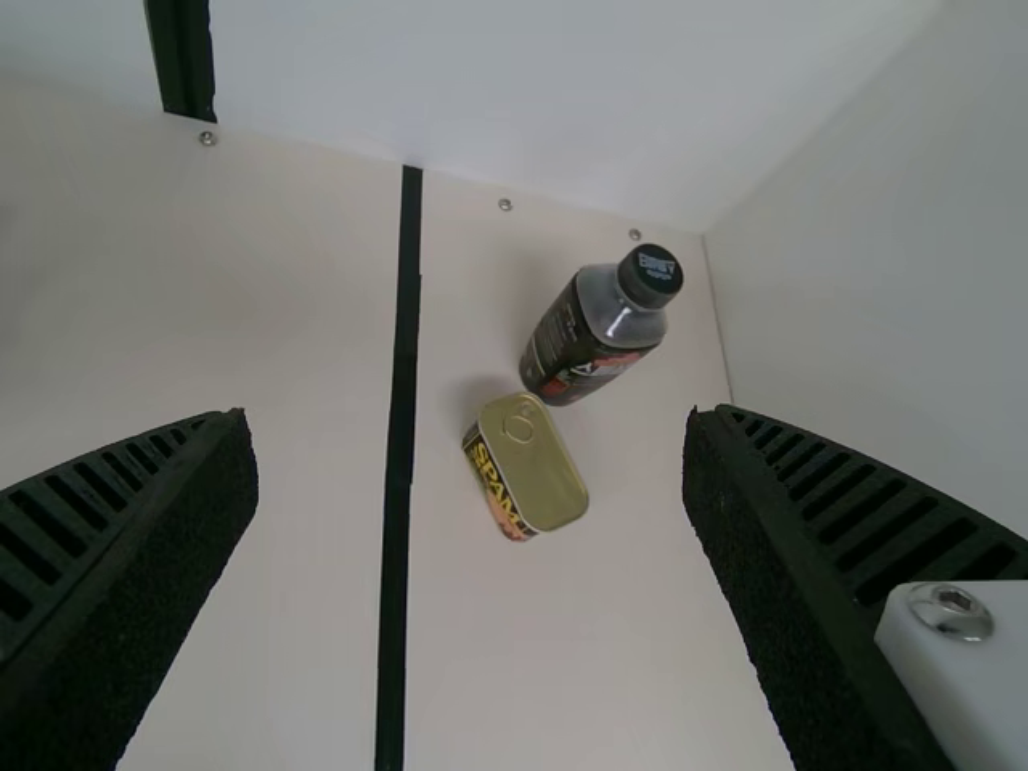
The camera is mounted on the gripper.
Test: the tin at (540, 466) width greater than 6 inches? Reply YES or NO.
NO
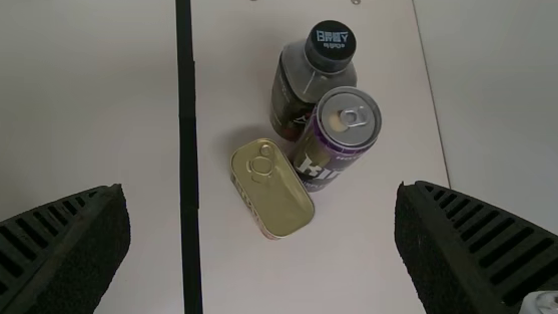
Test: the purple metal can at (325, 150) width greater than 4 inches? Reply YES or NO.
NO
